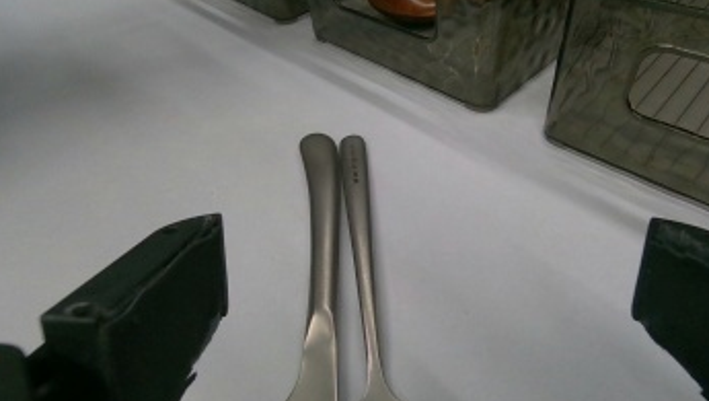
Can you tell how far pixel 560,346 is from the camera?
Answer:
approximately 14.5 cm
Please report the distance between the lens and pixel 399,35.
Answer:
approximately 24.7 cm
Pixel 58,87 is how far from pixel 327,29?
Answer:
approximately 18.5 cm
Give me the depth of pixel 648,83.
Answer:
approximately 23.6 cm
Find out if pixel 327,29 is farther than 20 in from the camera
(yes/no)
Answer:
no
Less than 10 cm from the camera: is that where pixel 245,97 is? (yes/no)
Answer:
no
